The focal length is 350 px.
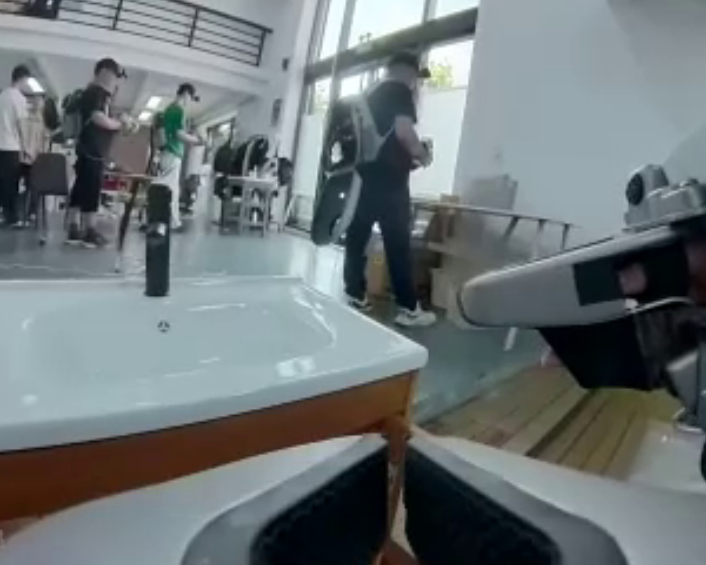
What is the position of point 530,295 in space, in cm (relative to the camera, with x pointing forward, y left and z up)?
(15.1, -8.1, -0.7)

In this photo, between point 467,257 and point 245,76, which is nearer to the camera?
point 467,257

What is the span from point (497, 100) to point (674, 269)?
2776 mm

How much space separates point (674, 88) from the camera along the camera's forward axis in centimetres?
139.6

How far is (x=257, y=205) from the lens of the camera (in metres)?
4.569

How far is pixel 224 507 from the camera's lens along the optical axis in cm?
6.5

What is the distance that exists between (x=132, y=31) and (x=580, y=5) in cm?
573.1

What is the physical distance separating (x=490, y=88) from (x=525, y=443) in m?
2.472

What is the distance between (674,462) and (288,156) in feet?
17.703

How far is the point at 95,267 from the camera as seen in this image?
92.53 inches

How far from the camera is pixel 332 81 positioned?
4.393 meters

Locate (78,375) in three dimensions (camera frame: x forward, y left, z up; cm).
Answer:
(43.5, 38.2, -13.2)

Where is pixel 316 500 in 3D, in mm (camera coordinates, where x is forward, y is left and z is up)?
(72, 9, -48)

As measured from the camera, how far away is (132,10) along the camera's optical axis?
4.088 metres

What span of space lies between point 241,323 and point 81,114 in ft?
10.543

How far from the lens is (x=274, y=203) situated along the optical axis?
15.995 ft

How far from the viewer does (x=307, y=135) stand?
4.932 m

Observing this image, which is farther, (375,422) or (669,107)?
(669,107)

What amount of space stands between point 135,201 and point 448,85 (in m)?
3.098

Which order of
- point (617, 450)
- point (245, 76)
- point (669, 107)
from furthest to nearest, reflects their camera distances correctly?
point (245, 76), point (669, 107), point (617, 450)

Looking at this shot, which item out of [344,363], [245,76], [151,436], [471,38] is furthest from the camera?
[245,76]

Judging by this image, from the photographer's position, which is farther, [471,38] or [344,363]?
[471,38]

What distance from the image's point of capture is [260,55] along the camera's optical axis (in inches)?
206.78
